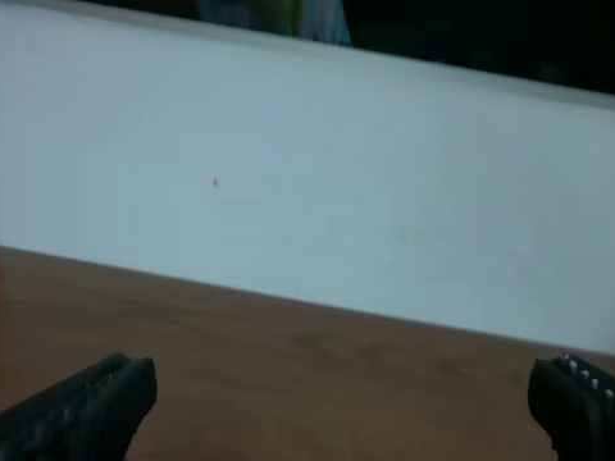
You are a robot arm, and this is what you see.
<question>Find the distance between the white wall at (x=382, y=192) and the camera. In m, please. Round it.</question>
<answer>0.59</answer>
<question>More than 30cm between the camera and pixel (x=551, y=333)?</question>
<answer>Yep.</answer>
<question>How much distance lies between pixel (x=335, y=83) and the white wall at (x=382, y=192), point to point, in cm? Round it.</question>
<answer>16</answer>
